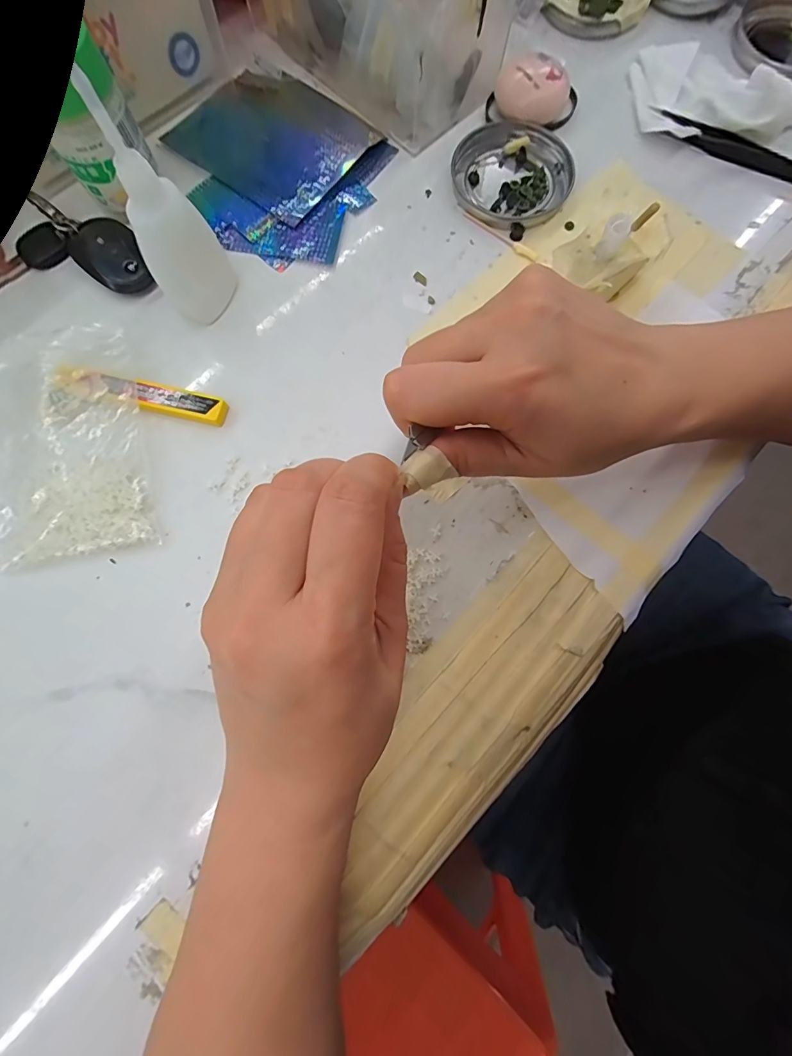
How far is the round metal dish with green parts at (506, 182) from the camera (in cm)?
27.6
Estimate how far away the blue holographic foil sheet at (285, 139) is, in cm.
28.5
